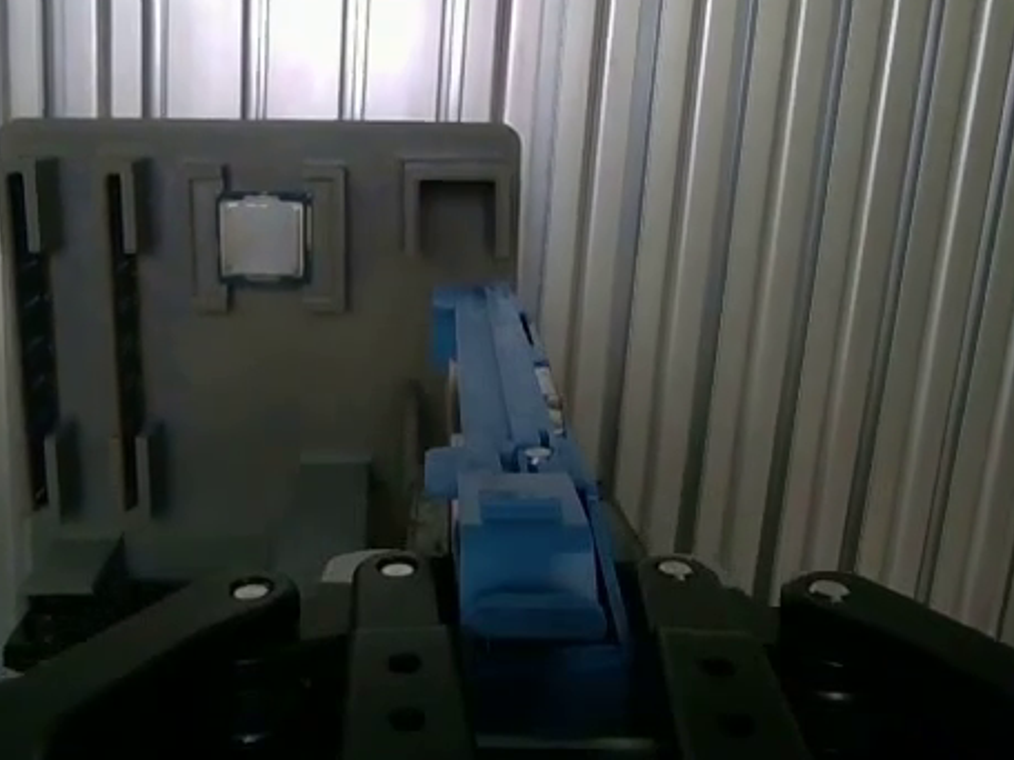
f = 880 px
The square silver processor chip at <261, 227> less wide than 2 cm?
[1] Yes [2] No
2
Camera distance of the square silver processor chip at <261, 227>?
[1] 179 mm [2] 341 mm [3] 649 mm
2
